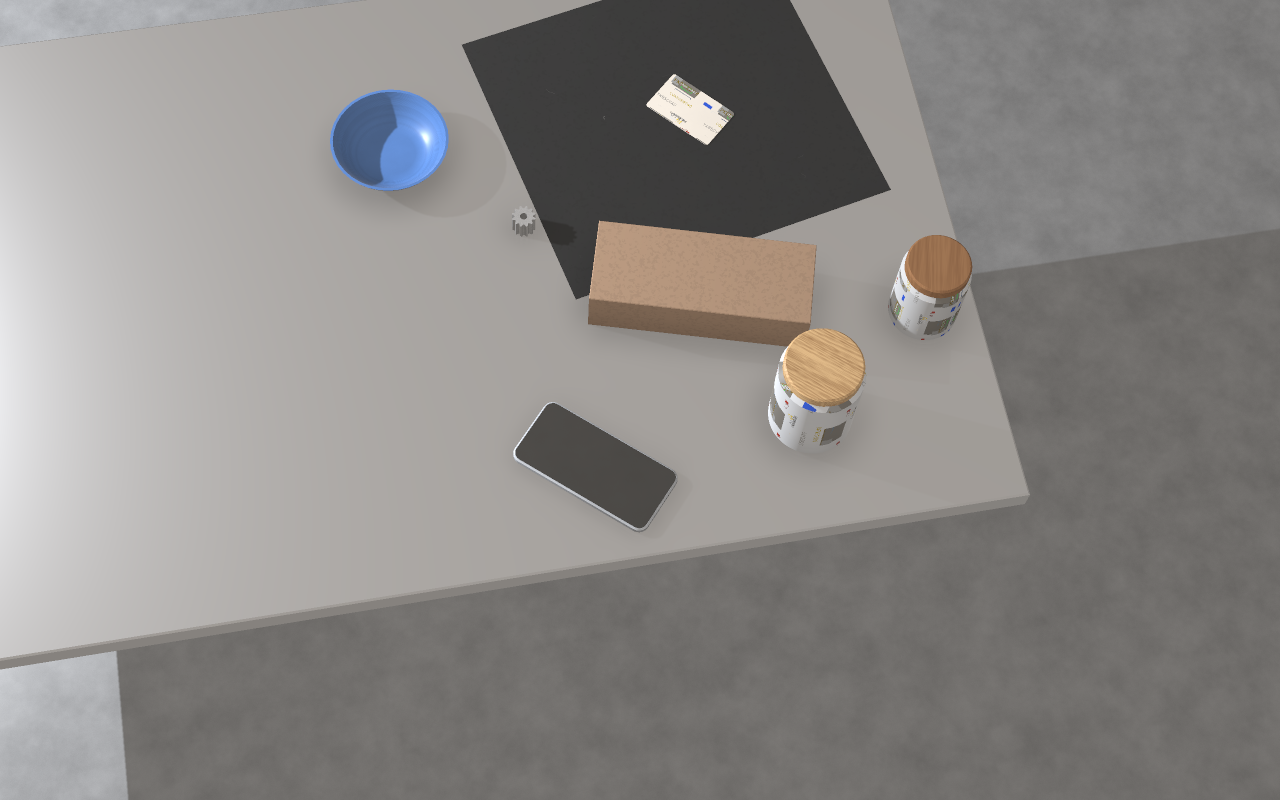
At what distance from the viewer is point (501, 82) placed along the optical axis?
2.24 metres

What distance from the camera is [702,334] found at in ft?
6.92

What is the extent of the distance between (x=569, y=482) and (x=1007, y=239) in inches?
42.87

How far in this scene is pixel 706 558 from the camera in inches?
104.54

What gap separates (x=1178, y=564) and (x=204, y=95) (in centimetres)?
141.8

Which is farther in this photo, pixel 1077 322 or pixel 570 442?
pixel 1077 322

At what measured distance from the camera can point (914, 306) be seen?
2062 millimetres

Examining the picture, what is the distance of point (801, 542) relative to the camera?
105.13 inches

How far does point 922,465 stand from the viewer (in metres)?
2.06

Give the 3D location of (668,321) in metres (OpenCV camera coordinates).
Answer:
(0.030, -0.083, 2.091)

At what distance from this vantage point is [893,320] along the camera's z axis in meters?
2.12

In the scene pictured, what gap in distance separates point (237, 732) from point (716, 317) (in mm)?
909

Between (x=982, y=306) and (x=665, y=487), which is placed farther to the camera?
(x=982, y=306)

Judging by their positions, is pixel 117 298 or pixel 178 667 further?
pixel 178 667

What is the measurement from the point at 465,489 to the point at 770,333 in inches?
14.20

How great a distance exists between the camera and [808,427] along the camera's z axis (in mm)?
2001

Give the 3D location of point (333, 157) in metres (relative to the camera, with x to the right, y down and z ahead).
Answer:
(-0.333, -0.263, 2.152)
